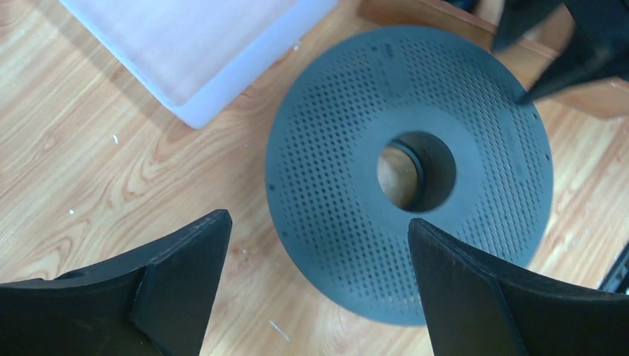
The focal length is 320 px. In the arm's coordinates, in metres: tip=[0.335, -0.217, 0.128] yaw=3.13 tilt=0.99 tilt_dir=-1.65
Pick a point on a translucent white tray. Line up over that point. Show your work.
Translucent white tray: at (195, 46)
Where the gripper would land: (311, 220)
Gap right in the image ≈ -0.096 m
Gap up in the image ≈ 0.140 m
Image right, in the arm's axes = (cos(yaw), sin(yaw)) = (cos(3.13), sin(3.13)) = (-1.000, 0.012)
Image up, in the arm's axes = (-sin(yaw), cos(yaw)) = (-0.012, -1.000)
Move = gap right × image right + gap up × image up = -0.096 × (-1.000, 0.012) + 0.140 × (-0.012, -1.000) = (0.094, -0.141) m
Target = tip + move = (0.335, -0.217) + (0.094, -0.141) = (0.429, -0.358) m
Distance to move = √(0.094² + (-0.141)²) = 0.169 m
Already lined up (within 0.02 m)? 0.169 ≥ 0.02, so no
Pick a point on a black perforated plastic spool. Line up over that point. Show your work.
Black perforated plastic spool: at (407, 79)
Where the gripper would land: (311, 220)
Gap right in the image ≈ 0.062 m
Gap up in the image ≈ 0.095 m
Image right, in the arm's axes = (cos(yaw), sin(yaw)) = (cos(3.13), sin(3.13)) = (-1.000, 0.012)
Image up, in the arm's axes = (-sin(yaw), cos(yaw)) = (-0.012, -1.000)
Move = gap right × image right + gap up × image up = 0.062 × (-1.000, 0.012) + 0.095 × (-0.012, -1.000) = (-0.063, -0.094) m
Target = tip + move = (0.335, -0.217) + (-0.063, -0.094) = (0.272, -0.311) m
Distance to move = √((-0.063)² + (-0.094)²) = 0.113 m
Already lined up (within 0.02 m)? 0.113 ≥ 0.02, so no
